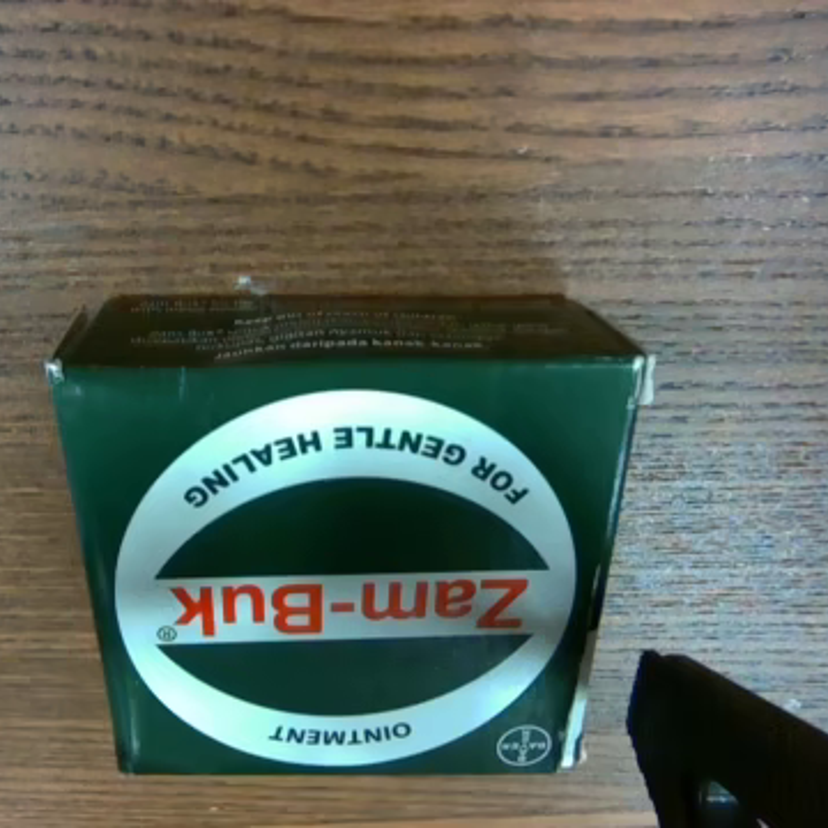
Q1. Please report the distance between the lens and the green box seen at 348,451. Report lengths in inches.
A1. around 3.3 inches

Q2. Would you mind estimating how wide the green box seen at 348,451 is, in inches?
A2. around 2.5 inches

